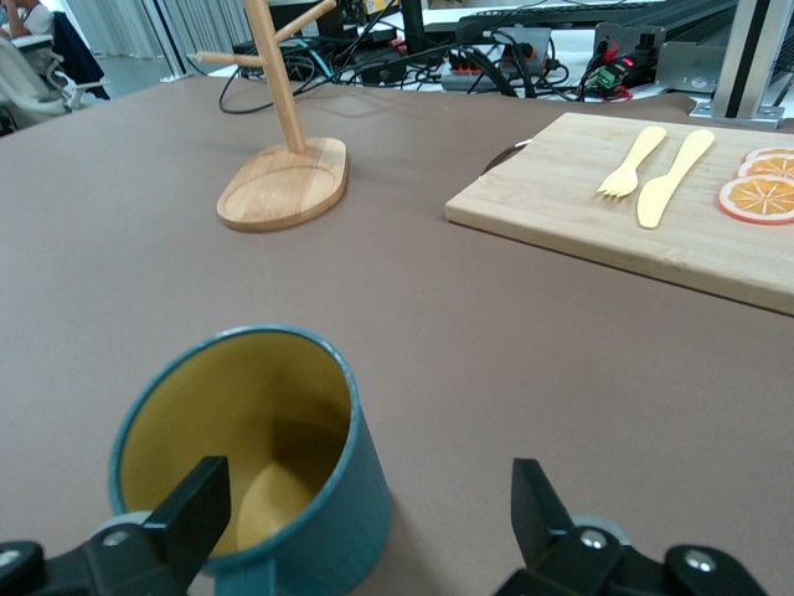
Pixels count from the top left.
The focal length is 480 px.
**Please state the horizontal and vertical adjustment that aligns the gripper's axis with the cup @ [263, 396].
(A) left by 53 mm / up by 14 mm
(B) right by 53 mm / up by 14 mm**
A

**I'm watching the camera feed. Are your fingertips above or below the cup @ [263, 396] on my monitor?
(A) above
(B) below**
B

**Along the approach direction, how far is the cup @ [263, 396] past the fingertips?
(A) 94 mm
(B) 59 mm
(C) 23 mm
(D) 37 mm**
B

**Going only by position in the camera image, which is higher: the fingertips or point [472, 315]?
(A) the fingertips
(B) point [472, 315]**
B

